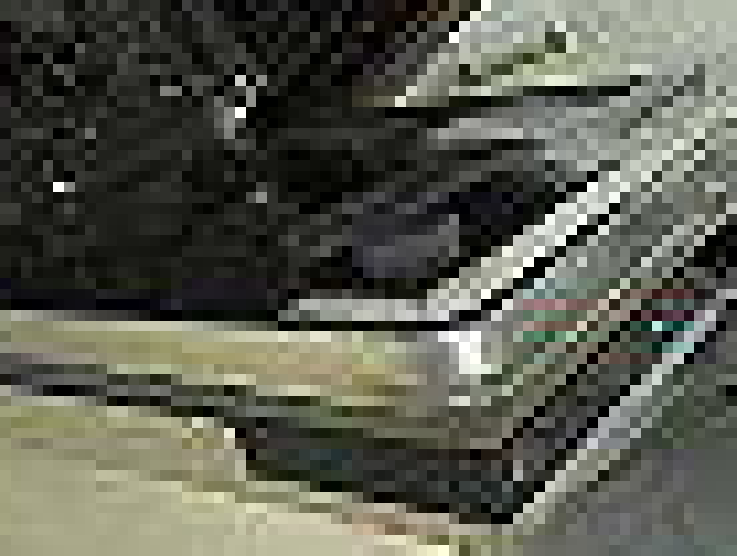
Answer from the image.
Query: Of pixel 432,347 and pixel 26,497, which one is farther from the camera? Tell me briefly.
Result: Pixel 26,497, it's more distant.
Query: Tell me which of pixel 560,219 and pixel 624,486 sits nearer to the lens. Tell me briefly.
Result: The closer one is pixel 560,219.
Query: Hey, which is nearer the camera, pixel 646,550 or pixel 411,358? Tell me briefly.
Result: pixel 411,358
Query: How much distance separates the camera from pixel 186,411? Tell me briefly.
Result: Pixel 186,411 sits about 456 mm away.
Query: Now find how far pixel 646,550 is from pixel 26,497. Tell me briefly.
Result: Close to 741 mm.
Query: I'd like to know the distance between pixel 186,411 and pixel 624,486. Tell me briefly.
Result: My estimate is 841 mm.
